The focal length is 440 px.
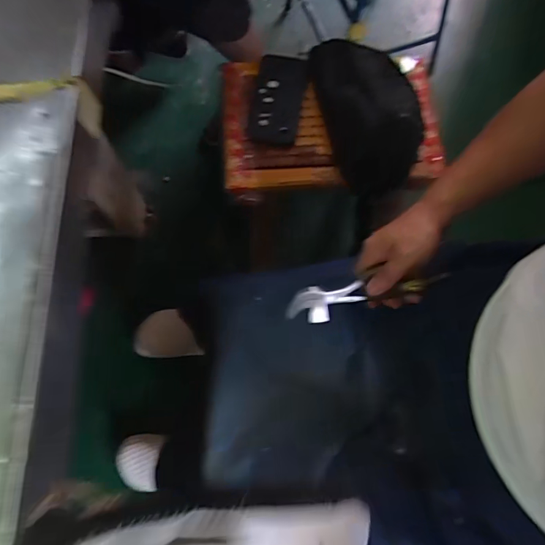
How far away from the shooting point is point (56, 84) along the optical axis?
0.433 m

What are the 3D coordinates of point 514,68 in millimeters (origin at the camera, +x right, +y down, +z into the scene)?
(835, -704, 1503)

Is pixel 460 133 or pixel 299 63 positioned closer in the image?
pixel 299 63

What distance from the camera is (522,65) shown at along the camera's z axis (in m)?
1.508

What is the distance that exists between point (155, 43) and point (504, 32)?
1104mm

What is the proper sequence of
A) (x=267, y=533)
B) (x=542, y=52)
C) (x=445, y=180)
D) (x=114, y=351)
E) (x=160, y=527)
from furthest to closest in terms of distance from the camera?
1. (x=542, y=52)
2. (x=114, y=351)
3. (x=445, y=180)
4. (x=267, y=533)
5. (x=160, y=527)

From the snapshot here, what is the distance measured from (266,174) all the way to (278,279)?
0.647ft

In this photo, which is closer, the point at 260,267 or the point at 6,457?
the point at 6,457

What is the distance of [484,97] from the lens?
4.939 ft

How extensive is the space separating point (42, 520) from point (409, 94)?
75.5cm

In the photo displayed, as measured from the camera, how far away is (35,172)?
409 mm

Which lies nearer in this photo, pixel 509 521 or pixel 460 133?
pixel 509 521

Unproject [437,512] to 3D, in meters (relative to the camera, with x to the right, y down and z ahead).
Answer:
(0.167, 0.243, 0.442)

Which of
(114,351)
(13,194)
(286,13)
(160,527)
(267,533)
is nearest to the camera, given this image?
(160,527)

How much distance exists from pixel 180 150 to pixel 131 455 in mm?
789

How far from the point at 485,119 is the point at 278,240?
37.53 inches

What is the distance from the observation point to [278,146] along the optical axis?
708 mm

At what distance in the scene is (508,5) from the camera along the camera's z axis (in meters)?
1.381

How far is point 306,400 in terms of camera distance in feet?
1.772

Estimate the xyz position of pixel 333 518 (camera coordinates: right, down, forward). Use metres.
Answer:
(0.044, 0.178, 0.316)

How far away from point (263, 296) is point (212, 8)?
655 mm

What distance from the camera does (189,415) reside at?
117.9 cm

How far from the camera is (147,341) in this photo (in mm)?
1042
